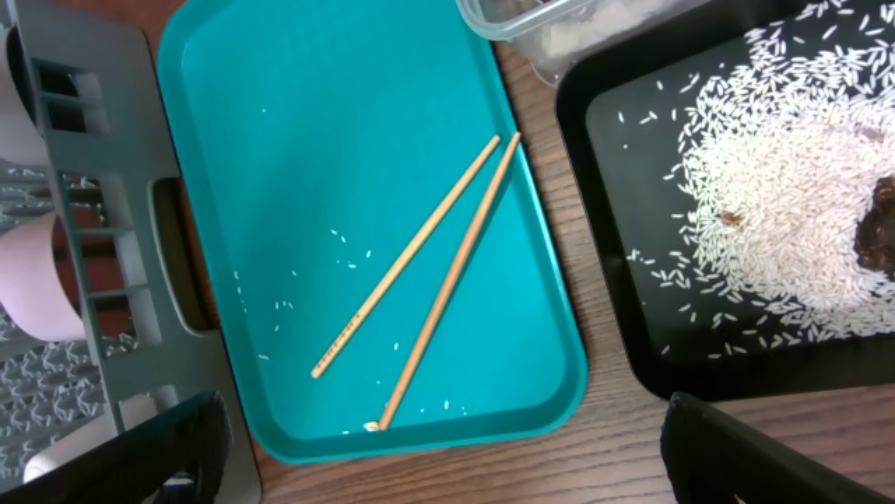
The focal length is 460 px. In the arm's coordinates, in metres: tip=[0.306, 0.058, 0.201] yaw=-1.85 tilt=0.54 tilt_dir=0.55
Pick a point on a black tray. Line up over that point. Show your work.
Black tray: at (846, 363)
Going straight down, the gripper lands at: (580, 283)
Error right in the image ~ 0.131 m
Error up in the image ~ -0.031 m
Image right, in the arm's axes = (cos(yaw), sin(yaw)) = (cos(-1.85), sin(-1.85)) = (-0.276, -0.961)
Image up, in the arm's axes = (-sin(yaw), cos(yaw)) = (0.961, -0.276)
Move = error right * image right + error up * image up = 0.131 * (-0.276, -0.961) + (-0.031) * (0.961, -0.276) = (-0.066, -0.117) m
Target = tip + move = (0.306, 0.058) + (-0.066, -0.117) = (0.240, -0.059) m
Length of the move = sqrt((-0.066)**2 + (-0.117)**2) = 0.134 m
Lined up to begin with (within 0.02 m)? 0.134 >= 0.02, so no
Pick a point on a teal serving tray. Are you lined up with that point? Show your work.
Teal serving tray: at (337, 105)
Going straight down, the gripper lands at: (580, 283)
Error right in the image ~ -0.185 m
Error up in the image ~ 0.127 m
Image right, in the arm's axes = (cos(yaw), sin(yaw)) = (cos(-1.85), sin(-1.85)) = (-0.276, -0.961)
Image up, in the arm's axes = (-sin(yaw), cos(yaw)) = (0.961, -0.276)
Move = error right * image right + error up * image up = -0.185 * (-0.276, -0.961) + 0.127 * (0.961, -0.276) = (0.173, 0.143) m
Target = tip + move = (0.306, 0.058) + (0.173, 0.143) = (0.479, 0.201) m
Length of the move = sqrt(0.173**2 + 0.143**2) = 0.224 m
Lined up (within 0.02 m)? 0.224 >= 0.02, so no
